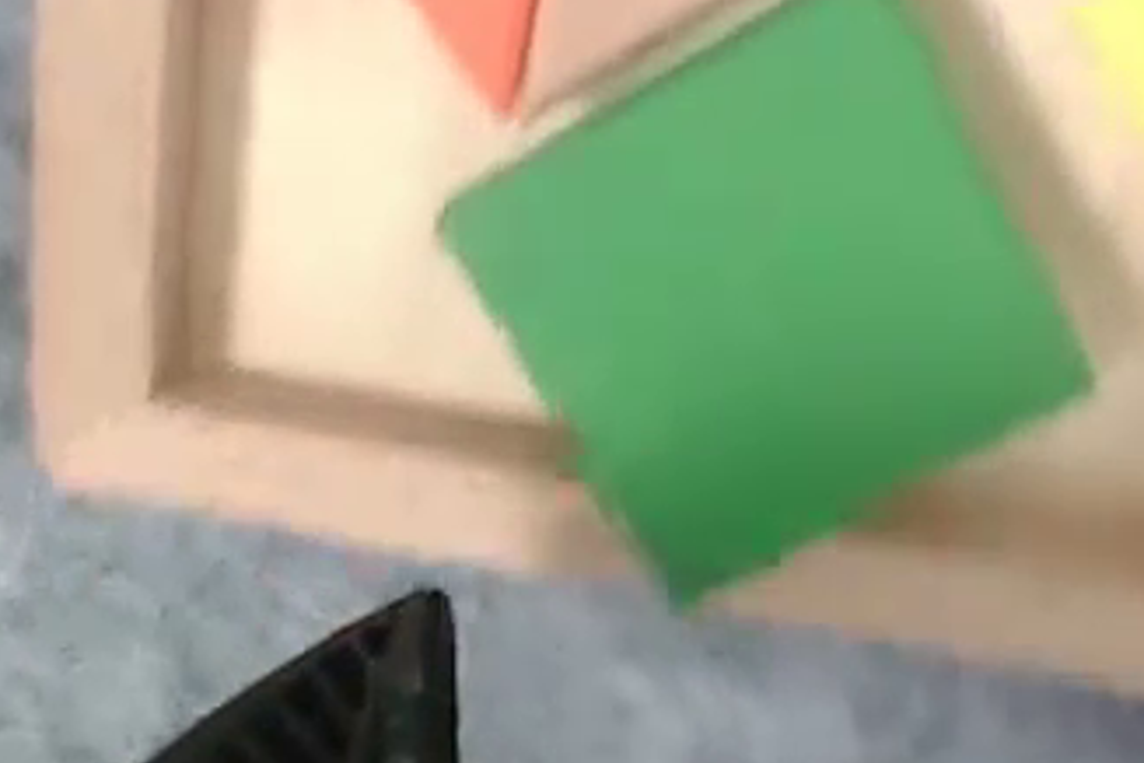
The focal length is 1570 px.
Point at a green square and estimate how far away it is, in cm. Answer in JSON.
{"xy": [771, 278], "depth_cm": 12.0}
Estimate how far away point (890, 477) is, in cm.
12.6
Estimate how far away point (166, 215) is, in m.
0.128
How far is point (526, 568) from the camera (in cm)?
14.2
